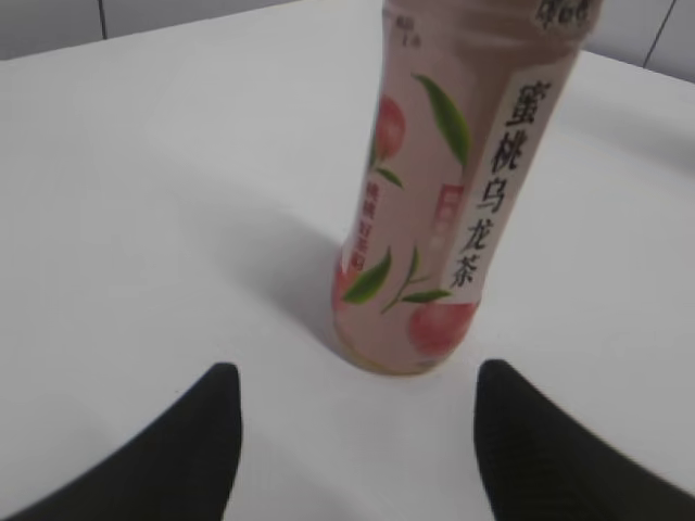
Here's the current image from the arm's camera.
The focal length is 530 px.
In the plane at right angles to the fingers, the tool must move to align with the bottle at column 463, row 186 by 0.034m to the right and 0.031m up.
The remaining forward travel before the fingers are even with the bottle at column 463, row 186 is 0.068m.
